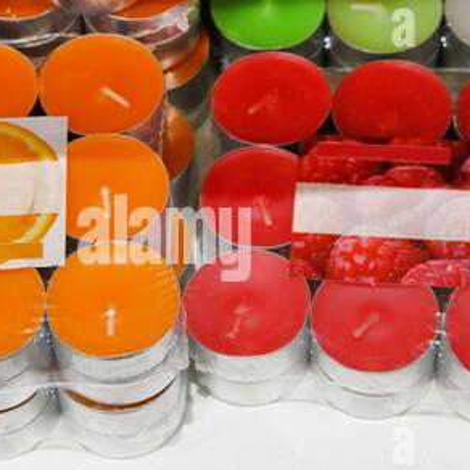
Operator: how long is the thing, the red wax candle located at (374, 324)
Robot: 1.5 inches
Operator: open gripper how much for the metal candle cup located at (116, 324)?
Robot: 1.5 inches
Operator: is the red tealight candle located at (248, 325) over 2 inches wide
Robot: No
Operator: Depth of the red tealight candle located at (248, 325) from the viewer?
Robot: 18.8 inches
